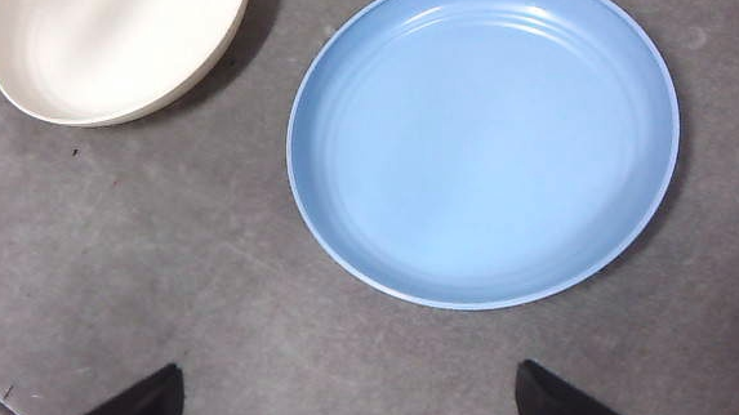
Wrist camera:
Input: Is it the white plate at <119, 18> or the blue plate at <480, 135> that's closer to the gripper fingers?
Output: The blue plate
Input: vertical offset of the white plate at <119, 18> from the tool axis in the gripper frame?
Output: 2.7 inches up
